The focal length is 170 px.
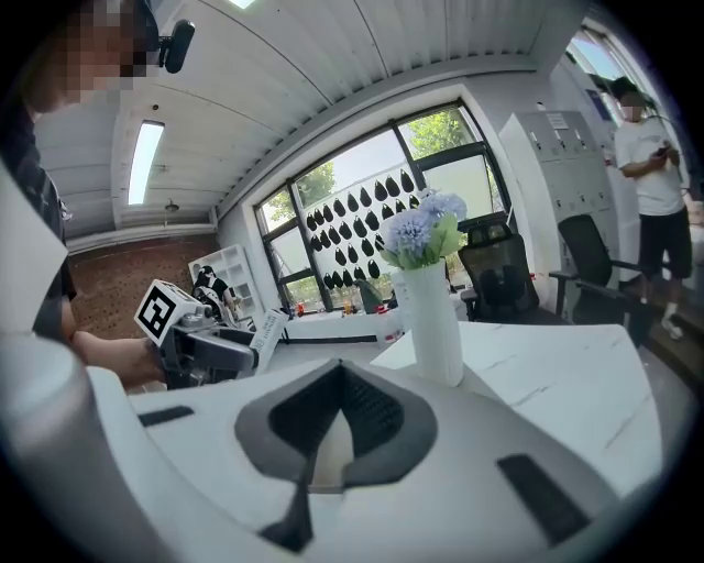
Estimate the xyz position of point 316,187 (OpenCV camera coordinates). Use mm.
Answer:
(-465, -1406, 2272)

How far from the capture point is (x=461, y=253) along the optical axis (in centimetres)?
116.0

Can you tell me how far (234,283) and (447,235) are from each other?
3.108m

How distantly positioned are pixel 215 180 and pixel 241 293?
1.903 metres

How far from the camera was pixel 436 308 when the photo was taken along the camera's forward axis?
23.8 cm

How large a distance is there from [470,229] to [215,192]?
366.5 centimetres

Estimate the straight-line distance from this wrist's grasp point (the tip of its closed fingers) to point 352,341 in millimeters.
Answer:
2277

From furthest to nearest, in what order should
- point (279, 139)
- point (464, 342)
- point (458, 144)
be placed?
point (279, 139), point (458, 144), point (464, 342)

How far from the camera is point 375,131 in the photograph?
5.566ft

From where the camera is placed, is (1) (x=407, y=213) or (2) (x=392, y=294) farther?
(2) (x=392, y=294)

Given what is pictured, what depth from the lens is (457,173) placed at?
152.0 cm

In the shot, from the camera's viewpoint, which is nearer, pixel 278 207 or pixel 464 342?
pixel 464 342

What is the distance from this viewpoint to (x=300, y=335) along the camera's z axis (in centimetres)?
265.7

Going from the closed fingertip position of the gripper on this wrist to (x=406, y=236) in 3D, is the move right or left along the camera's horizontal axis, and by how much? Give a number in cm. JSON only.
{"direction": "right", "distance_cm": 8.2}

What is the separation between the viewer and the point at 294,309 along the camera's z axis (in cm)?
298.2

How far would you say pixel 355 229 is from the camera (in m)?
2.179

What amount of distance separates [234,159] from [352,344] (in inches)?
122.10

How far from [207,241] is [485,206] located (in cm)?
471.9

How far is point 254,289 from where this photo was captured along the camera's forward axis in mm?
2725

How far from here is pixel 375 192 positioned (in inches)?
77.23

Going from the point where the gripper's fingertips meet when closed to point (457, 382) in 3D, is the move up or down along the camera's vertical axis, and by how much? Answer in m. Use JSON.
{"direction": "down", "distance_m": 0.136}

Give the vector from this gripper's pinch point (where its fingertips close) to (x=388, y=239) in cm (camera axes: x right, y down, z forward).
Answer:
(6.5, -11.2, 11.9)

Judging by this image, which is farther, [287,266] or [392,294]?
[287,266]

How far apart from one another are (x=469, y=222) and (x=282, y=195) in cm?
278.8

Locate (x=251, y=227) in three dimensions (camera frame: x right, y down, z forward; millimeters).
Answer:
(-1722, -976, 2667)

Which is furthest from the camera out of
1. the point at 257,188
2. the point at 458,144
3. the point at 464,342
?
the point at 257,188

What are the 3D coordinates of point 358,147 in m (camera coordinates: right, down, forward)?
(0.145, -1.806, 1.889)
